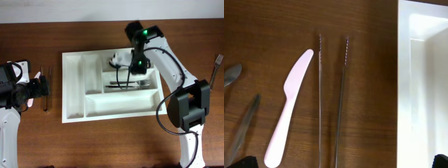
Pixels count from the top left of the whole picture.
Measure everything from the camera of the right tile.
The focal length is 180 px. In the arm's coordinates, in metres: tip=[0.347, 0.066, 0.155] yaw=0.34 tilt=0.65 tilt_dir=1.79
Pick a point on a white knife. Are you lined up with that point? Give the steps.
White knife: at (287, 111)
Where the gripper would land if it went straight down: (334, 146)
Offset right in the image: about -0.065 m
Offset up in the image: about 0.047 m
Image right, in the arm's axes = (cos(yaw), sin(yaw)) = (cos(0.34), sin(0.34)) = (0.943, 0.333)
Image up, in the arm's axes = (-sin(yaw), cos(yaw)) = (-0.333, 0.943)
Move = offset right * image right + offset up * image up = -0.065 * (0.943, 0.333) + 0.047 * (-0.333, 0.943) = (-0.077, 0.023) m
Target = tip + move = (0.347, 0.066) + (-0.077, 0.023) = (0.270, 0.089) m
Length of the move = sqrt((-0.077)^2 + 0.023^2) = 0.080 m
Lined up (within 0.02 m)? 0.080 >= 0.02, so no
